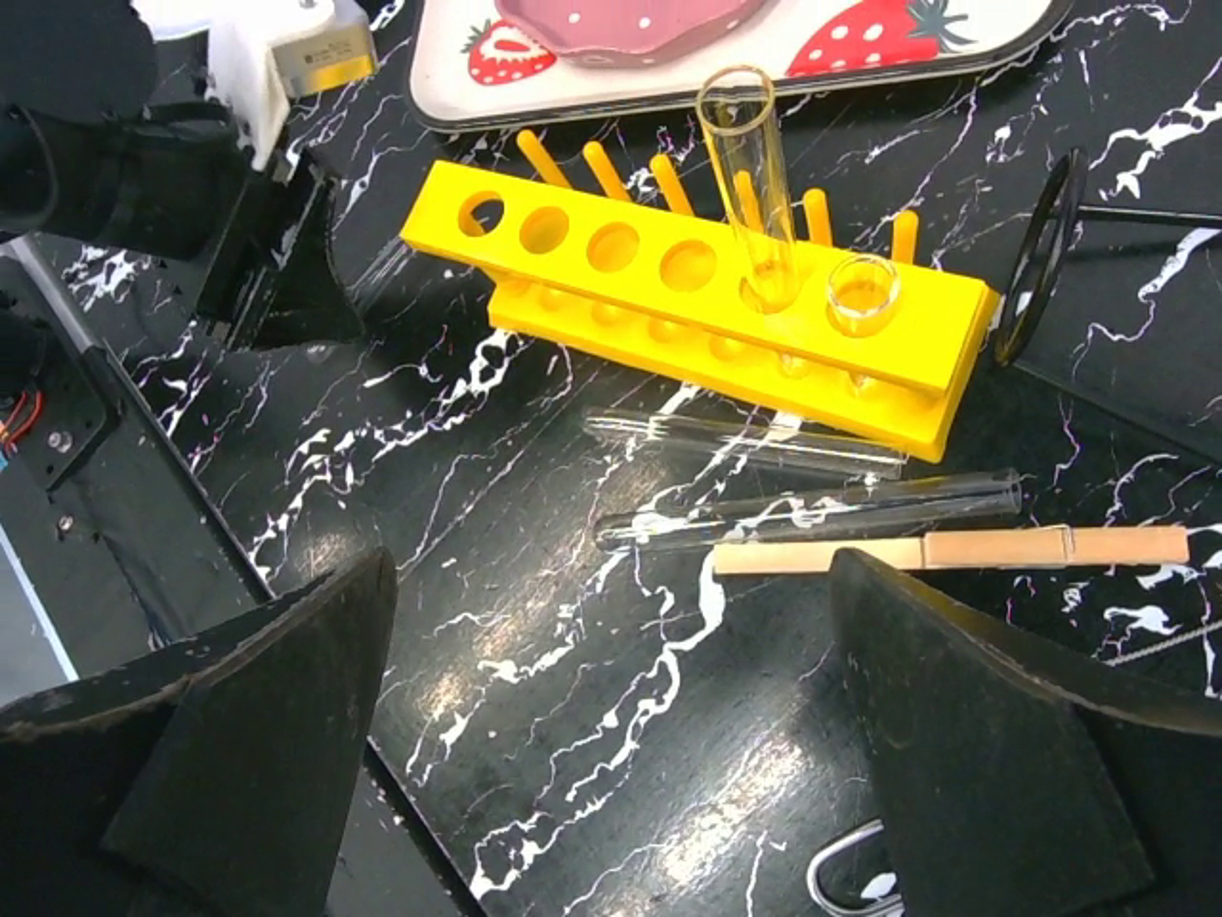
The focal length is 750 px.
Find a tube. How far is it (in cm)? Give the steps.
Position in the image: (902, 507)
Edges: (597, 538), (1020, 496)
Apparent span = sqrt((1020 - 597)^2 + (538 - 496)^2) = 425 px
Real span: about 18.4 cm
Depth = focal length * real span / apparent span = 750 * 18.4 / 425 = 32.5 cm
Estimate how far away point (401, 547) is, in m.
0.392
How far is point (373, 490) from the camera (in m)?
0.406
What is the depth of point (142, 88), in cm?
23.5
